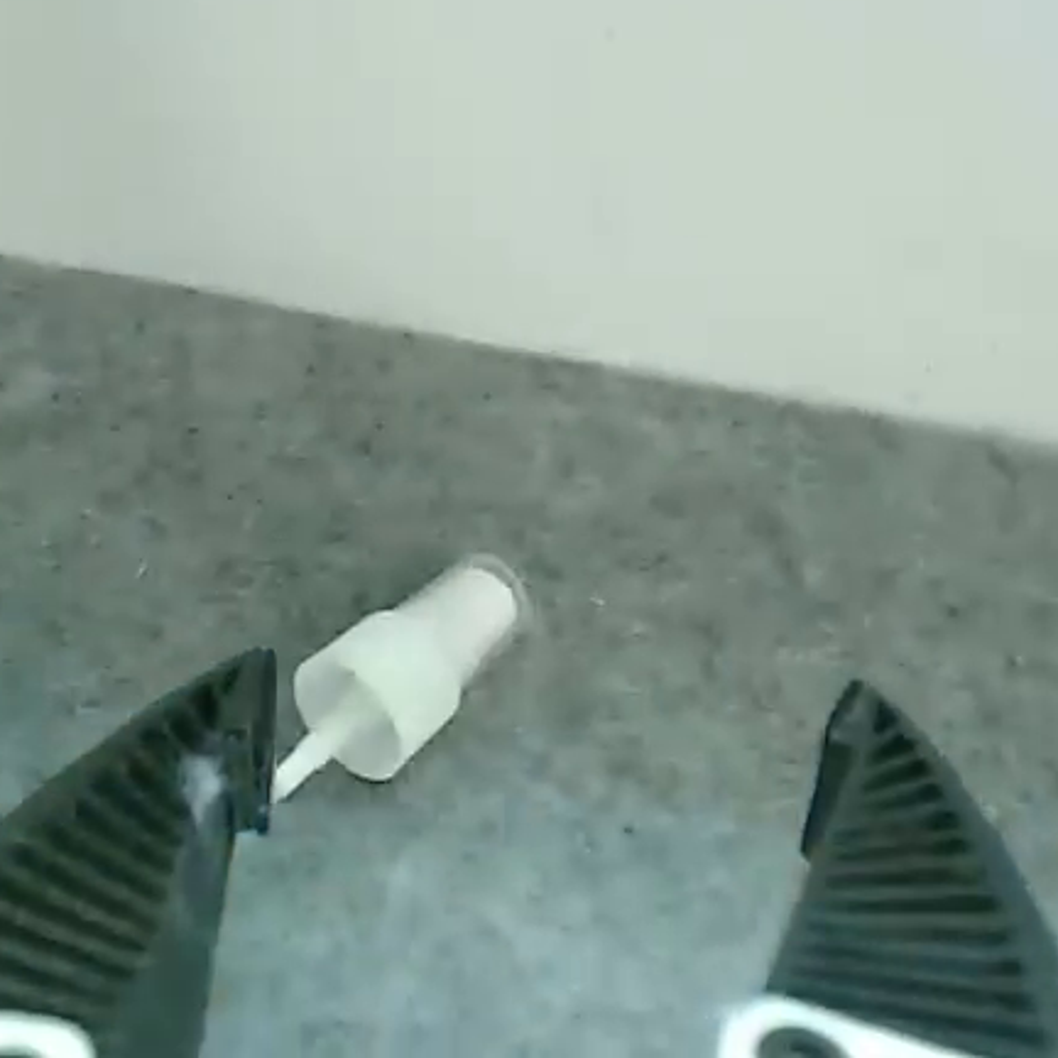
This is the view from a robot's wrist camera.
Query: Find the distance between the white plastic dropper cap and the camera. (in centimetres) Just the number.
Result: 17.2
